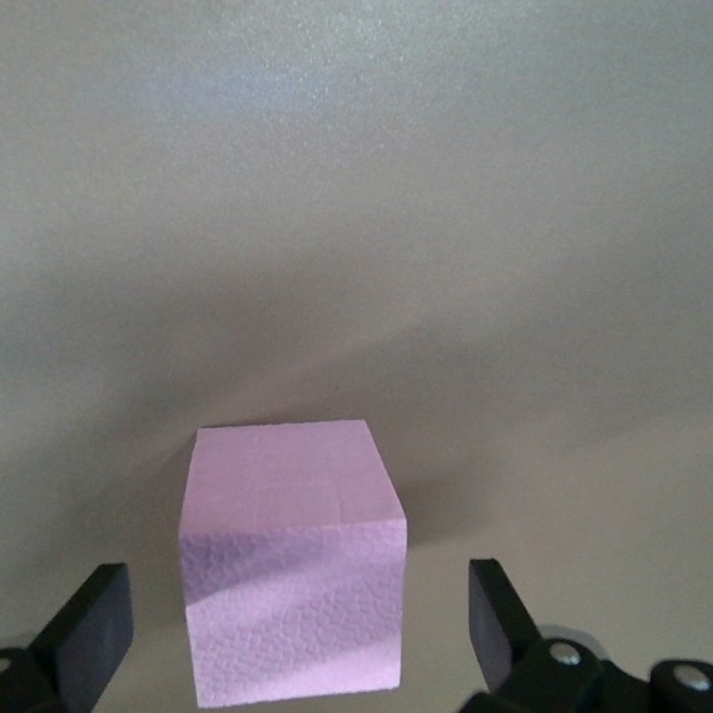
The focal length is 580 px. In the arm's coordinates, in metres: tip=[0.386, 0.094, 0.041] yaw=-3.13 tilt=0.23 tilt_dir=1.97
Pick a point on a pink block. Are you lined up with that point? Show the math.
Pink block: pixel (291, 580)
Spot straight below the gripper: (301, 568)
Offset right in the picture ≈ -0.002 m
Offset up in the picture ≈ 0.008 m (measured parallel to the ground, though from here the point appears below the landing spot)
Picture right, in the arm's axes = (cos(yaw), sin(yaw)) = (cos(-3.13), sin(-3.13)) = (-1.000, -0.012)
Picture up, in the arm's axes = (-sin(yaw), cos(yaw)) = (0.012, -1.000)
Move = offset right × picture right + offset up × picture up = -0.002 × (-1.000, -0.012) + 0.008 × (0.012, -1.000) = (0.002, -0.008) m
New position = tip + move = (0.386, 0.094) + (0.002, -0.008) = (0.388, 0.086) m
Length of the move = √(0.002² + (-0.008)²) = 0.008 m
Lined up (within 0.02 m)? 0.008 < 0.02, so yes
